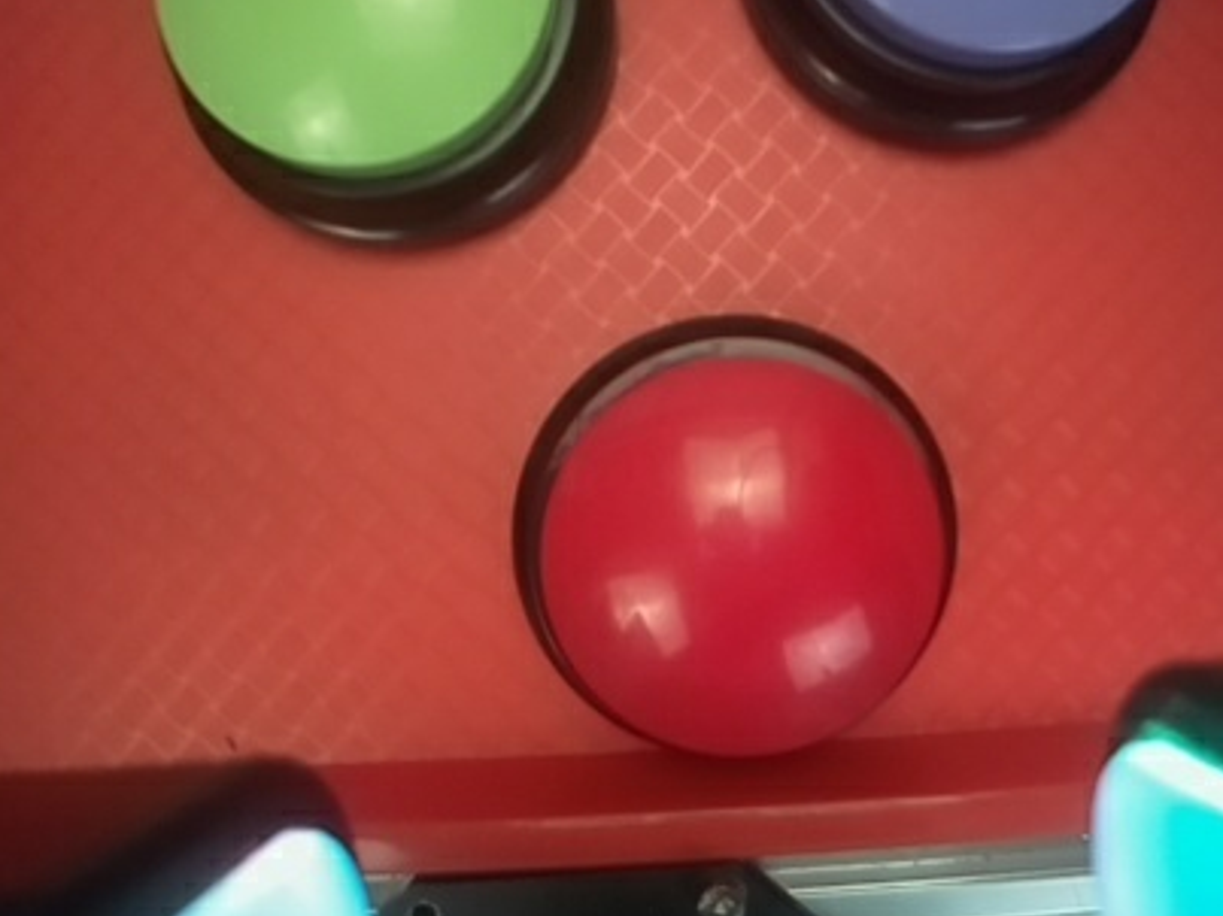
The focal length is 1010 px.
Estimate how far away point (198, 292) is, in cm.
20.1
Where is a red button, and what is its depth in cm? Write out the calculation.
Pixel: (741, 565)
Edges: (704, 749), (781, 341)
Apparent size = sqrt((781 - 704)^2 + (749 - 341)^2) = 415 px
Real size: about 7.3 cm
Distance = focal length * real size / apparent size = 1010 * 7.3 / 415 = 17.8 cm
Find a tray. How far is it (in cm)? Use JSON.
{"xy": [174, 459], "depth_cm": 20.2}
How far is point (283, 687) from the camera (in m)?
0.205
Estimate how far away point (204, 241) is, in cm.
20.1
